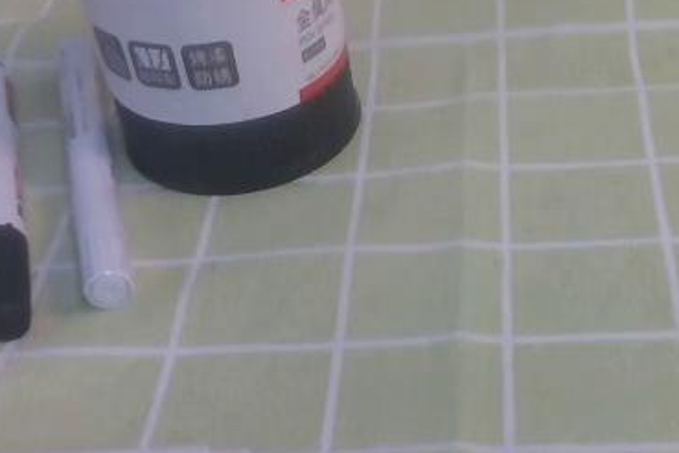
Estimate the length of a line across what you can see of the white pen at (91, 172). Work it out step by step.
Real span ~ 1.4 cm
Edge pixels: (68, 176), (111, 170)
Apparent span = sqrt((111 - 68)**2 + (176 - 170)**2) = 43 px
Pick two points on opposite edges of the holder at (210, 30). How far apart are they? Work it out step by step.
Real span ~ 7.6 cm
Edge pixels: (95, 37), (341, 5)
Apparent span = sqrt((341 - 95)**2 + (37 - 5)**2) = 248 px
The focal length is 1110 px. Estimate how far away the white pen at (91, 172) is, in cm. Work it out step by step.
Depth = focal length * real span / apparent span = 1110 * 1.4 / 43 = 36.1 cm
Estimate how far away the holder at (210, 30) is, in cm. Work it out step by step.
Depth = focal length * real span / apparent span = 1110 * 7.6 / 248 = 34.0 cm
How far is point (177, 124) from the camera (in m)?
0.352
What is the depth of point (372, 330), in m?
0.311
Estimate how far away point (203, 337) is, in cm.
31.6
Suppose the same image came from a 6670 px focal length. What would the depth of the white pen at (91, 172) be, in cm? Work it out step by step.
Depth = focal length * real span / apparent span = 6670 * 1.4 / 43 = 217.2 cm
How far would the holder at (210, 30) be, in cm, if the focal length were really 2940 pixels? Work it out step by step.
Depth = focal length * real span / apparent span = 2940 * 7.6 / 248 = 90.1 cm
